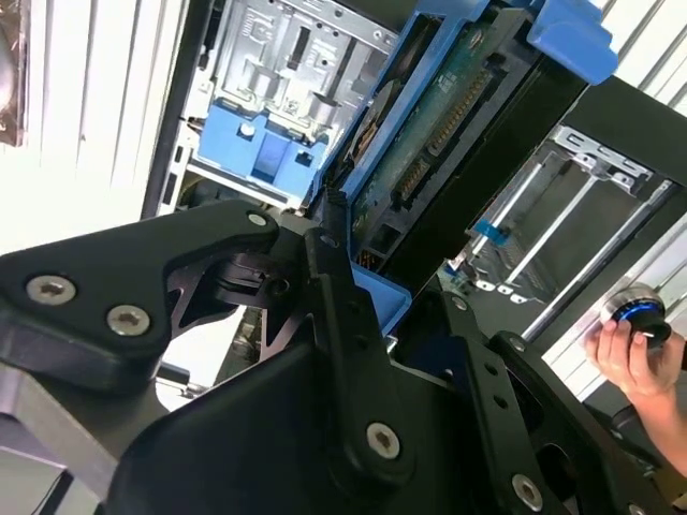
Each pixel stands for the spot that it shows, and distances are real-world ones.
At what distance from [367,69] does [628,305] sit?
47.5cm

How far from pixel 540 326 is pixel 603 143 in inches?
6.33

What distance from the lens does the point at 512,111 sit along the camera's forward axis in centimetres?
10.3

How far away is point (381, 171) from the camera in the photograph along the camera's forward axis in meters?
0.14

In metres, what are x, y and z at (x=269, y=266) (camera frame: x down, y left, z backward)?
(0.003, 0.018, -0.111)

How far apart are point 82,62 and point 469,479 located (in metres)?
0.51

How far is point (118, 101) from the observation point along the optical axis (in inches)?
17.62

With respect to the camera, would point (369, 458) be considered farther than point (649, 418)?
No

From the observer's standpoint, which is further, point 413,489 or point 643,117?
point 643,117

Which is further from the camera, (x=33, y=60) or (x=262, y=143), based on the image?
(x=33, y=60)

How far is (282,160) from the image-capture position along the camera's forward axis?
295 millimetres

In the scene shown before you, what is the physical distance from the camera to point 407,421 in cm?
6.9

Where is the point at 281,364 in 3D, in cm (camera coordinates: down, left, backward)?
(2.0, 1.1, -7.7)

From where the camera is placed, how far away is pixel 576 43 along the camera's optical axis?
0.09 metres

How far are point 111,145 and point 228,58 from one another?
27.8cm

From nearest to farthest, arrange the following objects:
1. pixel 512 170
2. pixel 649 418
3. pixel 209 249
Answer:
pixel 209 249
pixel 512 170
pixel 649 418

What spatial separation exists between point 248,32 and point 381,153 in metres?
0.17

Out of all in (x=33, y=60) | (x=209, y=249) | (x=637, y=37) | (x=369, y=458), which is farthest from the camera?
(x=33, y=60)

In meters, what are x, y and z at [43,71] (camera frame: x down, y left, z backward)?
(-0.189, 0.306, -0.432)

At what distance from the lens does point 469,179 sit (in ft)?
0.37

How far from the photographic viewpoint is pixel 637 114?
268 millimetres

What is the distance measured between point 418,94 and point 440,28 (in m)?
0.03

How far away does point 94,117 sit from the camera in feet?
1.50
